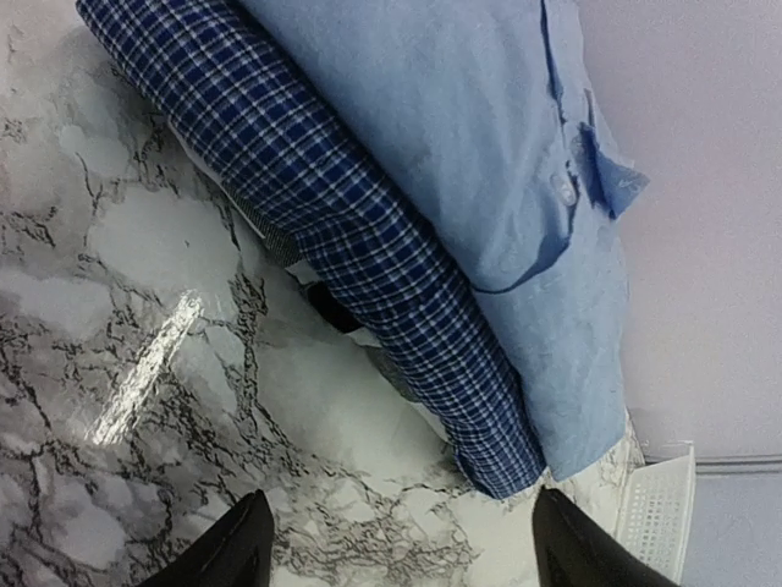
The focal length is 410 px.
the checked shirt at (356,234) forward separation from fingertips along the gripper's pointing direction (cm) = 4.6
the light blue shirt at (489,160) forward separation from fingertips along the gripper's pointing direction (cm) = 5.0
the light blue shirt at (489,160) sideways correction (cm; count right as positive) = 2.3
sideways alignment to the checked shirt at (356,234) (cm; count right as positive) = -1.3
